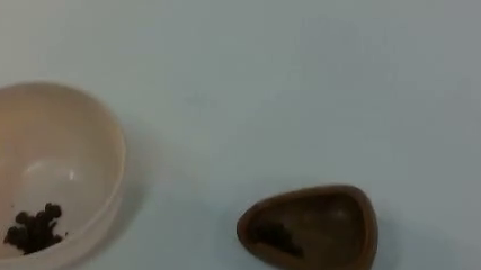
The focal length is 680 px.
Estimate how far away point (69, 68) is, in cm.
59.7
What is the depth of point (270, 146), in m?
0.533
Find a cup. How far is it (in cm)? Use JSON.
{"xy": [311, 234], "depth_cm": 48.1}
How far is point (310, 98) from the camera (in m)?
0.556
